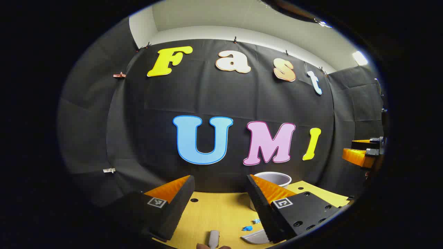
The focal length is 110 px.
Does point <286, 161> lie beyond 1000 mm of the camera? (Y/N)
N
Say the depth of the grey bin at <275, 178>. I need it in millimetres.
544 mm
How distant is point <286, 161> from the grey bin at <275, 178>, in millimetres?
157 mm
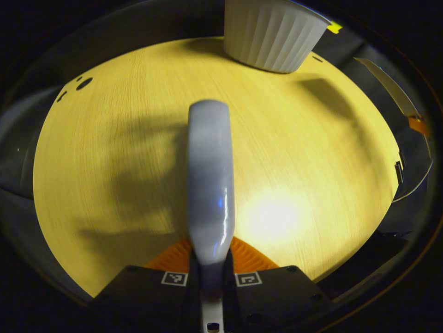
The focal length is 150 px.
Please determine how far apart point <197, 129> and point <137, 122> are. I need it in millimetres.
100 mm
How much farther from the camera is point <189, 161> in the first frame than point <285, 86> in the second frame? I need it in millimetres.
350 mm
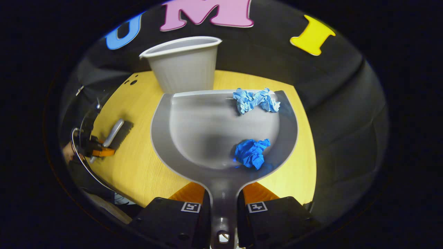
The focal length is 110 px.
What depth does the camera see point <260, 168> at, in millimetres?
122 mm
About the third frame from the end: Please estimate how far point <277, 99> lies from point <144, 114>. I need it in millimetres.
815 mm
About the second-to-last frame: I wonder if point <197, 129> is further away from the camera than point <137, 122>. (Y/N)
N
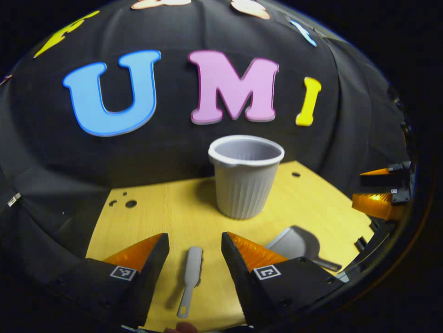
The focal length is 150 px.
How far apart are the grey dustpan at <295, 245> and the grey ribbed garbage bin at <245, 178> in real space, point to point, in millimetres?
286 mm
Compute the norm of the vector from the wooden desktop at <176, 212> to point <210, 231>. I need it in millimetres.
153 mm
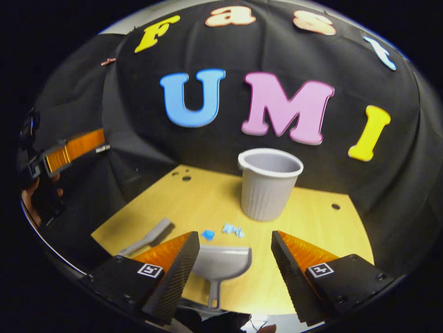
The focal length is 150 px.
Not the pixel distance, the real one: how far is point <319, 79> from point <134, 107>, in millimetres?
726 mm
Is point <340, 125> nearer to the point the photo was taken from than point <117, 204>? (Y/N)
Y
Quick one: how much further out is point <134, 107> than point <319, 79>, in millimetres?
257 mm
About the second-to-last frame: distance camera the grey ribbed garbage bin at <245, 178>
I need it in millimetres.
371 mm
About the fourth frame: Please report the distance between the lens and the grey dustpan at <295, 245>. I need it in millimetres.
340 mm
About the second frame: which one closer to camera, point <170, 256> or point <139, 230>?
point <170, 256>
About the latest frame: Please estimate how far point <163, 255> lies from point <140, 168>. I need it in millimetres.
721 mm
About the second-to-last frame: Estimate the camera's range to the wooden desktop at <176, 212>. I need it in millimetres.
497 mm
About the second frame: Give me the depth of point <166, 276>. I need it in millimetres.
57 mm
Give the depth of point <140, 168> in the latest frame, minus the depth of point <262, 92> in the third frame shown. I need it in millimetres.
537 mm
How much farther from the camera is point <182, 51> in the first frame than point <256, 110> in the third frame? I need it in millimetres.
397 mm
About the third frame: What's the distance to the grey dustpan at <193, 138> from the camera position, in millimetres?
156 mm
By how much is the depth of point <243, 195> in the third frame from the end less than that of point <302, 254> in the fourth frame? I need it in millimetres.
217 mm
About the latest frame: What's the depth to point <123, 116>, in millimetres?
546 mm
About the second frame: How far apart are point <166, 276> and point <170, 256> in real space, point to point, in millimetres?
30 mm
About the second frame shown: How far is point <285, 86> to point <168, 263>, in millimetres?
320 mm
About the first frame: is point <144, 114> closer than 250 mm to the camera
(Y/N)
N
